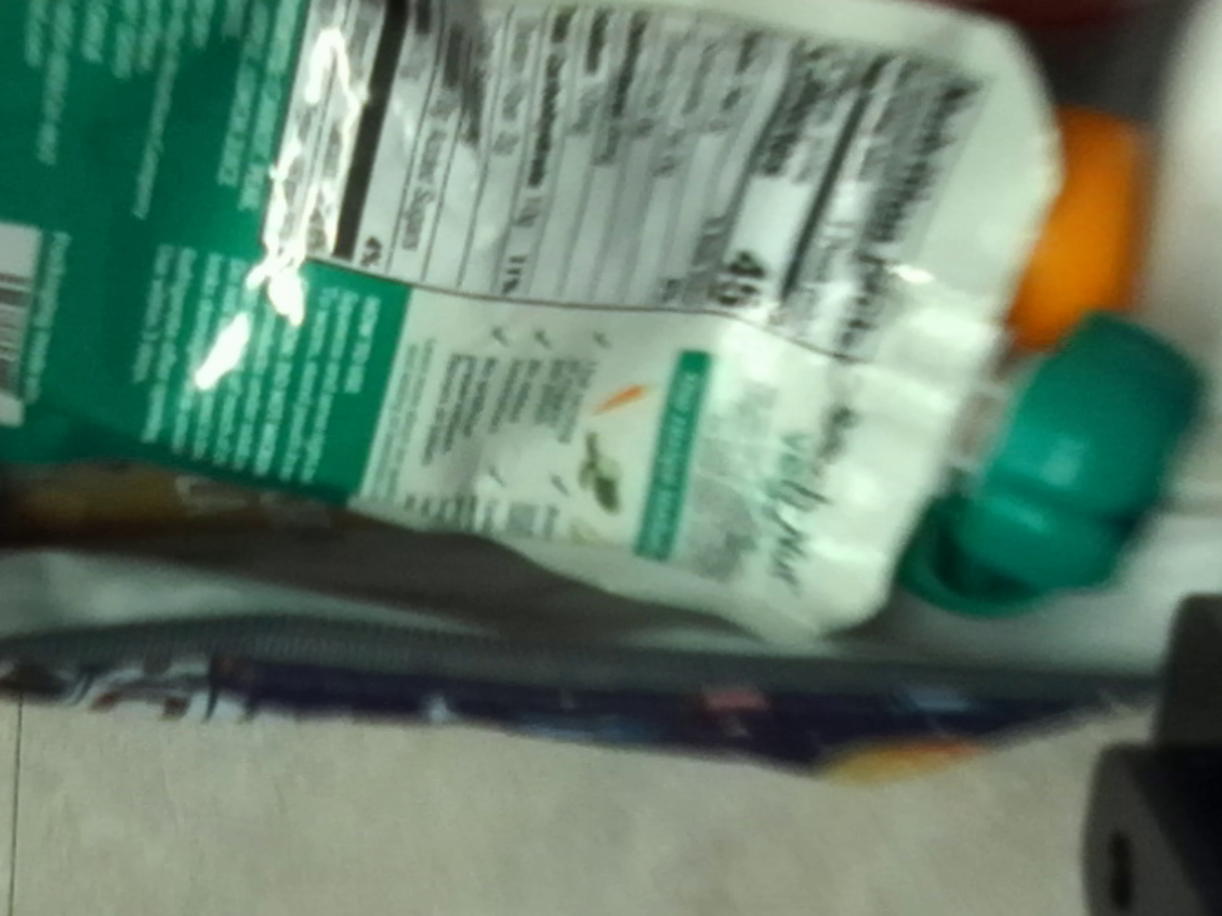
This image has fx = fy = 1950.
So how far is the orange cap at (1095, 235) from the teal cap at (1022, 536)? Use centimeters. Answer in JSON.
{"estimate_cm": 3.7}
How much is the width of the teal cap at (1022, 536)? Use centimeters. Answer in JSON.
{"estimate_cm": 1.9}
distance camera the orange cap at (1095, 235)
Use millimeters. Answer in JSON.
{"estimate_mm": 225}
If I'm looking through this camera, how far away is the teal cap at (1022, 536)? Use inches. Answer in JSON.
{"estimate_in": 8.6}
